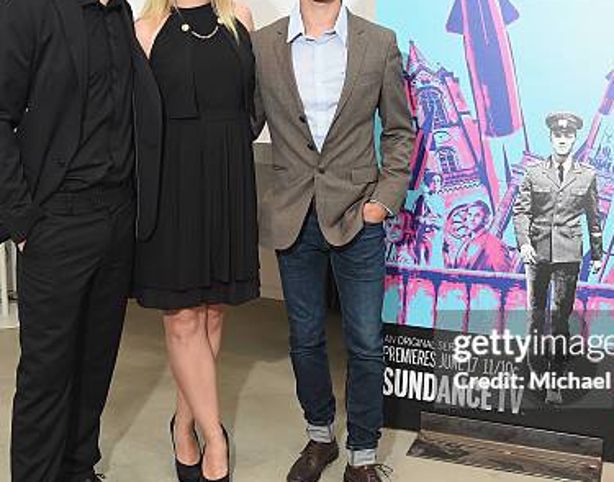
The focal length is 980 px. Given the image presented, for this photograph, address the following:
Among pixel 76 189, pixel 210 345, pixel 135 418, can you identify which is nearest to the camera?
pixel 76 189

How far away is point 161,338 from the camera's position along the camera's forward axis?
166 inches

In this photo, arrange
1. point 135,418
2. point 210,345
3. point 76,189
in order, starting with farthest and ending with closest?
point 135,418, point 210,345, point 76,189

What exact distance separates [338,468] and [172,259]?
2.90 ft

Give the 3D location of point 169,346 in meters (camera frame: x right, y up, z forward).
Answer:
(-0.38, -0.30, 2.75)

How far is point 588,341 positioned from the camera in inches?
119

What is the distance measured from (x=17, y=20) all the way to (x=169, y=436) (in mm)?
1533

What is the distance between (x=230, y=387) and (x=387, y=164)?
1307mm

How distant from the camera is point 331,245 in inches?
105

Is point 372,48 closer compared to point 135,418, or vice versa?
point 372,48

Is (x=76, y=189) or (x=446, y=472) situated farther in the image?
(x=446, y=472)

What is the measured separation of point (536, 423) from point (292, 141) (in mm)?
1246

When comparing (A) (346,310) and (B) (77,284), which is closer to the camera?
(B) (77,284)

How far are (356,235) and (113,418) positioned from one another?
47.7 inches

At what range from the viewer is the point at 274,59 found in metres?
2.65

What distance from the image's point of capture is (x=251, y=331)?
432 centimetres

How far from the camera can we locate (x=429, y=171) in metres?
3.08

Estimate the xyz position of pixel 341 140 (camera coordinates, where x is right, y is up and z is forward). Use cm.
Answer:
(9, 27, 264)

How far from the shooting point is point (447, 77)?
3013mm

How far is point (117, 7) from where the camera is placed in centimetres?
238

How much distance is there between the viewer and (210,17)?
2.56 m

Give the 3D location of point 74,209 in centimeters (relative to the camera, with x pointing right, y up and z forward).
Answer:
(-54, 8, 231)

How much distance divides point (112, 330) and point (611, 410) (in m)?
1.56
